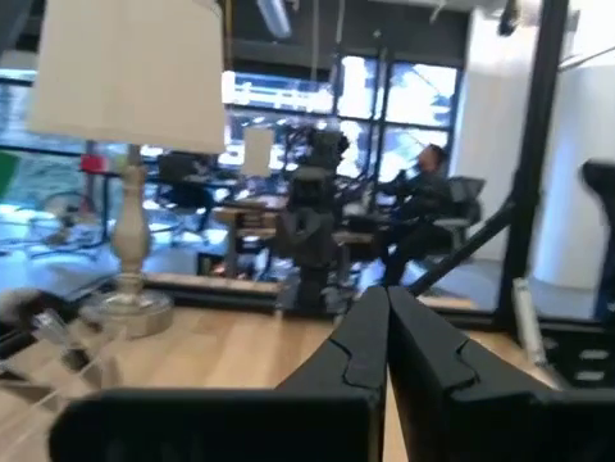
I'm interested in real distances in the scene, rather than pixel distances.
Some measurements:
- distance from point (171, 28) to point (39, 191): 4.44 meters
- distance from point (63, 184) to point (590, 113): 5.05 meters
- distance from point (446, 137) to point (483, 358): 4.15 meters
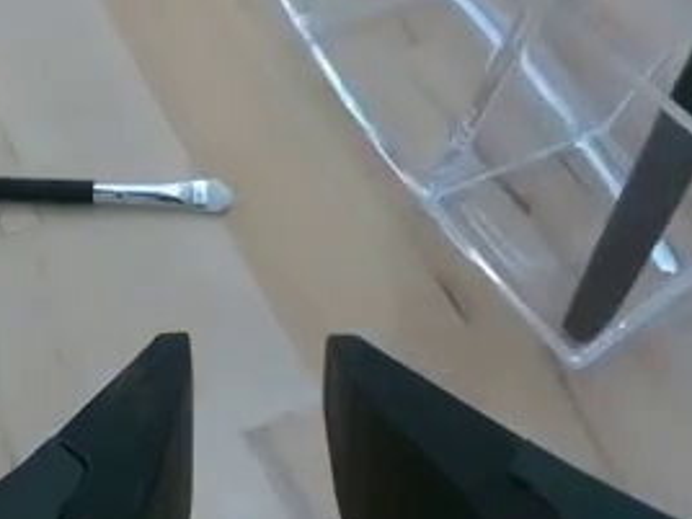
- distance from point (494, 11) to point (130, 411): 0.23 meters
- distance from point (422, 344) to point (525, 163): 0.07 meters
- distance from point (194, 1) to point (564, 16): 0.12 meters
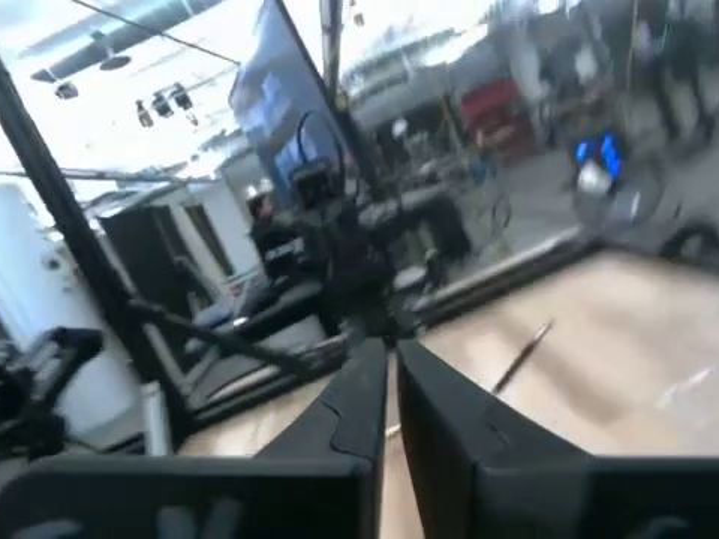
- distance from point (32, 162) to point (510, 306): 0.72 meters
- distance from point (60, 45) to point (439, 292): 4.04 meters
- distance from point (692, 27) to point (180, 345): 4.51 meters
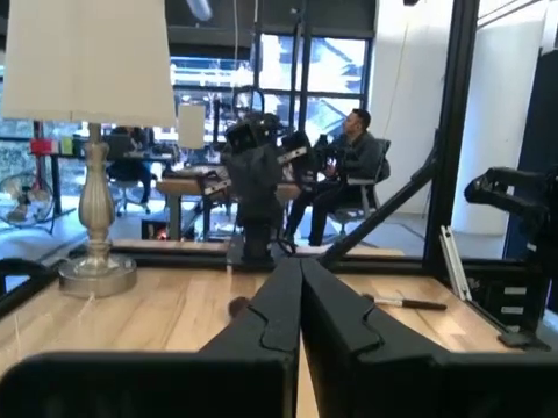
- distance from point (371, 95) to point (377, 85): 0.13 meters
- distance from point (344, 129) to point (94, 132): 2.53 meters
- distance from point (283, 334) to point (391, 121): 4.46 meters
